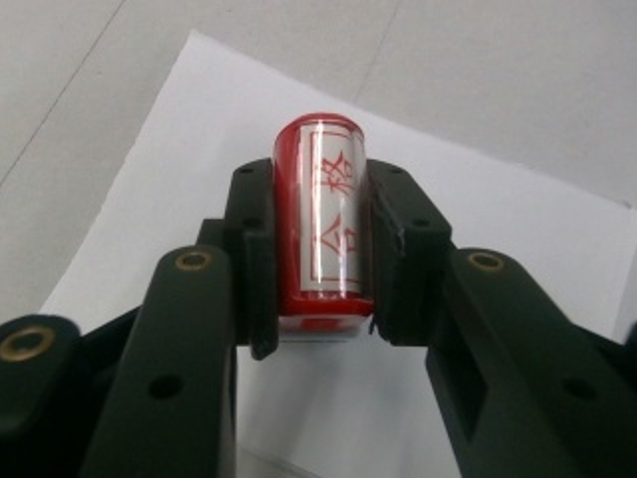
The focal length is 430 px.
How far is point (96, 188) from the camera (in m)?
0.14
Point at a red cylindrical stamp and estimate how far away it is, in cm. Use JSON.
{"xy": [319, 150], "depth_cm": 10.3}
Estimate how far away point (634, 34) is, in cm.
15.5
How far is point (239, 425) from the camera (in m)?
0.11
